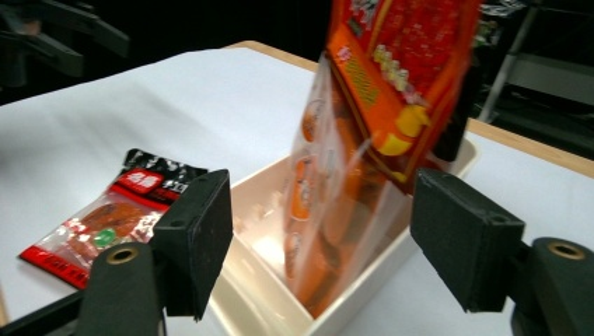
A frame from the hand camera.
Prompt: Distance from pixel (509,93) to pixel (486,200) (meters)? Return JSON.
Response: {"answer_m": 2.206}

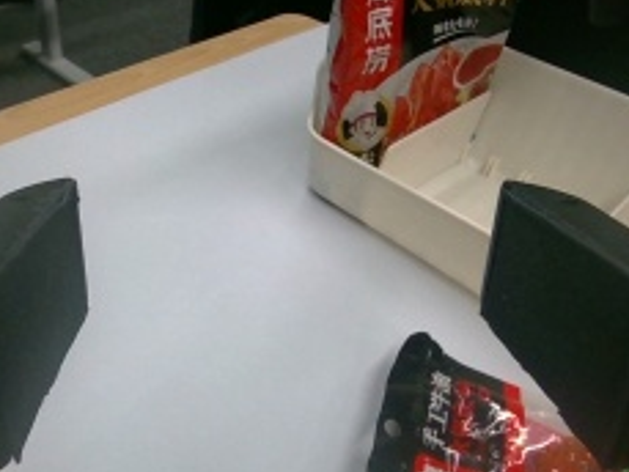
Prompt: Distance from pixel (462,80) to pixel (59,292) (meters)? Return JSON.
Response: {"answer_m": 0.372}

